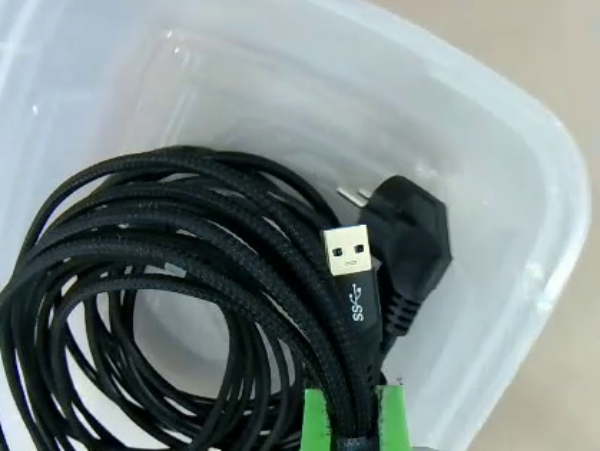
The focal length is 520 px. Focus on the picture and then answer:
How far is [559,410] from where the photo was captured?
0.895ft

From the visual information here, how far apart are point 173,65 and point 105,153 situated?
0.190ft

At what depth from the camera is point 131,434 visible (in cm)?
29.4

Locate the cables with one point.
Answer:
(172, 315)

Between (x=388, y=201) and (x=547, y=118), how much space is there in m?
0.085

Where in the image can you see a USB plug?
(350,252)

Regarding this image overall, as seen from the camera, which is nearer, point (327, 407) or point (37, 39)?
point (327, 407)

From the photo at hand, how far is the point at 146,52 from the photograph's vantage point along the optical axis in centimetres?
24.4

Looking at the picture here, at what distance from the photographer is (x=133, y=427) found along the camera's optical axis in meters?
0.292

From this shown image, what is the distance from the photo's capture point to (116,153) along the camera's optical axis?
0.853 feet

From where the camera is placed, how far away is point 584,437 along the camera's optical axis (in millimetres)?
275

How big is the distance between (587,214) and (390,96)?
0.423 ft

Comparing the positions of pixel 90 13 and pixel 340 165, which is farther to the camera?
pixel 340 165

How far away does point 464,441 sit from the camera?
6.41 inches

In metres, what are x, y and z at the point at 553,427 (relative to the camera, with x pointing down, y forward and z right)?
(0.123, 0.276, 0.156)

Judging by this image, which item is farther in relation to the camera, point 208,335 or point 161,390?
point 208,335

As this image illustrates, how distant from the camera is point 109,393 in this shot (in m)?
0.259

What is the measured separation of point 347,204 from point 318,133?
0.122 ft

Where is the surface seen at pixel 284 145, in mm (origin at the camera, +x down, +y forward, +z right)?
(-39, 252, -8)
